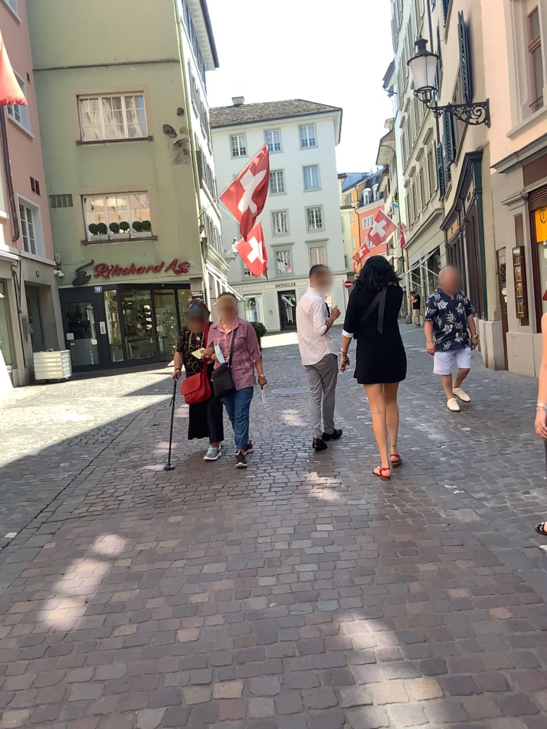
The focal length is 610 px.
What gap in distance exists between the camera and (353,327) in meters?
4.71

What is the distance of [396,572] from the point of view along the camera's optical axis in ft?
9.80

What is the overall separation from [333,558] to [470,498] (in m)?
1.29

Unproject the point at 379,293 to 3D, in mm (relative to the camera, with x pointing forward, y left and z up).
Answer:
(4598, -792, 525)

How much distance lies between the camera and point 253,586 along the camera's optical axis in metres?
2.93

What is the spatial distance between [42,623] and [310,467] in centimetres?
261

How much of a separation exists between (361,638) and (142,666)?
865 millimetres

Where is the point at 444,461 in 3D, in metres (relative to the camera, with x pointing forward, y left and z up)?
(4.88, -1.37, -0.80)

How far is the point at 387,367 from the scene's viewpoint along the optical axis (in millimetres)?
4617

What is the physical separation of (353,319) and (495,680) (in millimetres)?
2977

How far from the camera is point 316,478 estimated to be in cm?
466

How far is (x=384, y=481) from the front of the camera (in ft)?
14.8

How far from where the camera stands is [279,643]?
241 centimetres

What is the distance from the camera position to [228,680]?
2199 mm

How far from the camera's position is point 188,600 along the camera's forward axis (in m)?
2.84

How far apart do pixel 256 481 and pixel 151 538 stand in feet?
3.91

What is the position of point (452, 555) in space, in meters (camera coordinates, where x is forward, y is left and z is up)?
(3.15, -0.93, -1.00)
